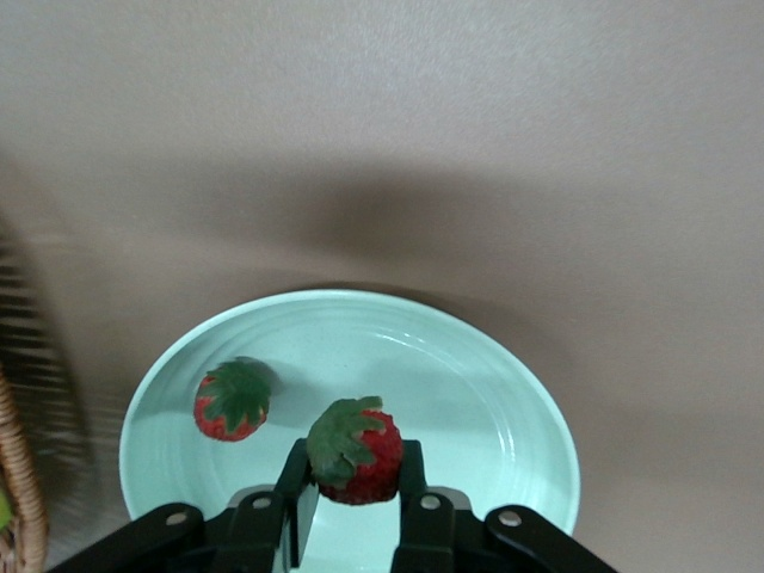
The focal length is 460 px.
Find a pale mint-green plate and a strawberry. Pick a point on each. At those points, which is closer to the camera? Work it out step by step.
Pale mint-green plate: at (486, 423), depth: about 20.7 cm
Strawberry: at (353, 441), depth: about 14.0 cm
Comparison: 14.0 < 20.7
Closer to the camera: strawberry
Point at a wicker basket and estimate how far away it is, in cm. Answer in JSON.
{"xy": [25, 540], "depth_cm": 20.5}
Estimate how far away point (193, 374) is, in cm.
19.7
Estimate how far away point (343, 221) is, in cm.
18.5
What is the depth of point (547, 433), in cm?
19.1
